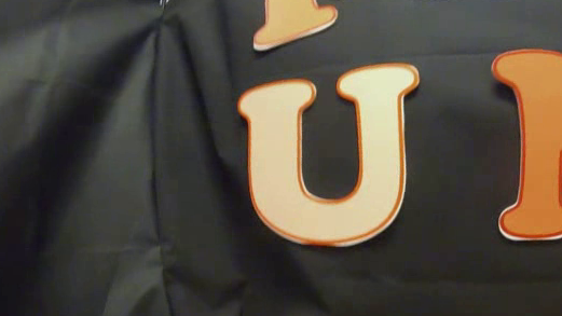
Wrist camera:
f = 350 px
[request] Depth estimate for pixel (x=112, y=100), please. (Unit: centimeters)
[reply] 78.5
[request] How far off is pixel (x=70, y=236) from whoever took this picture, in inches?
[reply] 24.3
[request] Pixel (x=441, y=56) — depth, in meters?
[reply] 0.487
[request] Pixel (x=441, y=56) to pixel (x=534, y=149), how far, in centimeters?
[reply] 21.7
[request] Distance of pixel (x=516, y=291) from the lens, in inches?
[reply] 15.8
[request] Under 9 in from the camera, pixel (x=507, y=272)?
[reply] Nope
